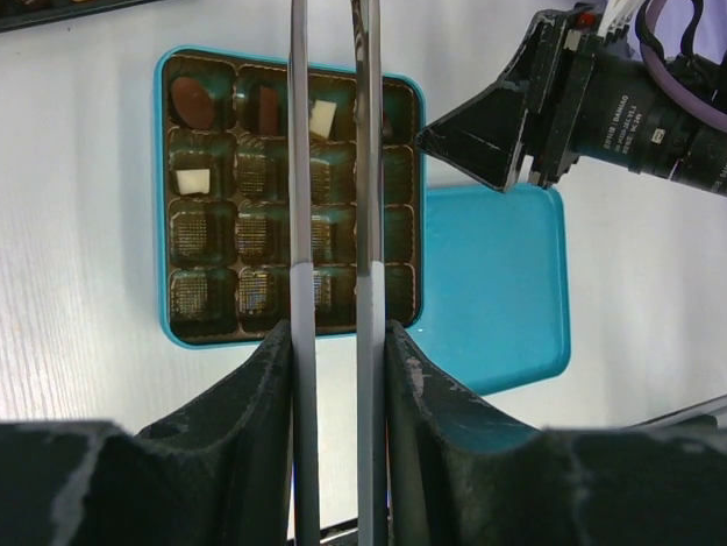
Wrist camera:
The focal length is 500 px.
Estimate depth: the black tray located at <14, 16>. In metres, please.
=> approx. 0.291 m
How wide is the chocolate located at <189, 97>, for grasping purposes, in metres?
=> approx. 0.023 m
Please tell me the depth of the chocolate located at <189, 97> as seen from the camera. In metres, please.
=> approx. 0.309 m
